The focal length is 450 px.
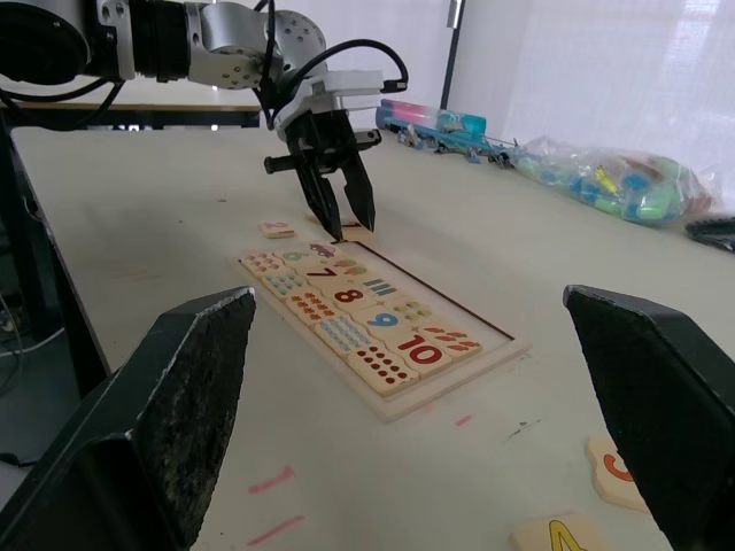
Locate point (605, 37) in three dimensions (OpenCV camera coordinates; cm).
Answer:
(45.4, -44.0, 82.8)

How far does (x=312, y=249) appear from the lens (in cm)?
38.3

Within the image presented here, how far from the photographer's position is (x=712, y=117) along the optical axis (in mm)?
728

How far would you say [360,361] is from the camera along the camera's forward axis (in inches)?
10.11

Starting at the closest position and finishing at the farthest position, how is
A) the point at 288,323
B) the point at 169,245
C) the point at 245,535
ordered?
the point at 245,535, the point at 288,323, the point at 169,245

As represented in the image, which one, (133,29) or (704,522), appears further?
(133,29)

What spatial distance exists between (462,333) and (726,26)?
77.9 cm

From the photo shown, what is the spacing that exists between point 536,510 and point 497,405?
0.06 m

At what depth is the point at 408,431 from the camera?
0.713 feet

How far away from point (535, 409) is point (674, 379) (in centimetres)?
19.1

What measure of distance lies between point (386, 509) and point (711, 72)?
88.5 centimetres

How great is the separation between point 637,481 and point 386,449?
142 mm

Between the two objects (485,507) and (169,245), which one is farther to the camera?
(169,245)

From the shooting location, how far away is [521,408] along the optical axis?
0.24 m

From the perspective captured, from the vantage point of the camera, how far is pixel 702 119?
2.423 ft

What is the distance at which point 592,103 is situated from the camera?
0.87 m

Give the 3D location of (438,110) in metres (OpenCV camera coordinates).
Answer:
(0.151, -0.334, 0.927)

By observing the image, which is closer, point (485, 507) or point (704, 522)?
point (704, 522)

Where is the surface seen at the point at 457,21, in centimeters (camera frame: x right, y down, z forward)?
(22.2, -60.3, 106.7)

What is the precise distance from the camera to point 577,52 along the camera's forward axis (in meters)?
0.87

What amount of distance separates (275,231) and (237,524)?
0.28 metres

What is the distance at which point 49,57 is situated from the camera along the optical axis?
30.3cm

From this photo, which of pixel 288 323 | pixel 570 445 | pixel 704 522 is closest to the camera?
pixel 704 522
